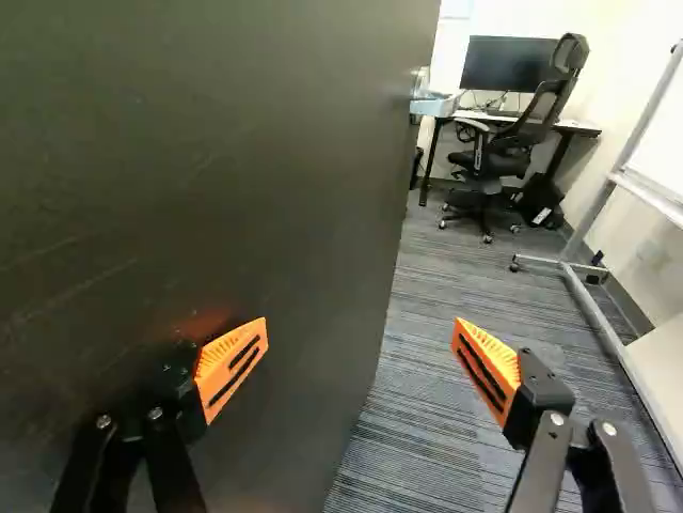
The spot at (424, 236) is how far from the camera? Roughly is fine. 202 centimetres or so.
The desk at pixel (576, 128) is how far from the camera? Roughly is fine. 186 centimetres or so.
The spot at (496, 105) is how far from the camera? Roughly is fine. 228 centimetres or so.
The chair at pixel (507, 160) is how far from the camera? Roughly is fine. 174 centimetres or so.
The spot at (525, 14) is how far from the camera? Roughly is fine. 199 centimetres or so.
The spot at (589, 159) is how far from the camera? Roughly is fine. 195 centimetres or so.
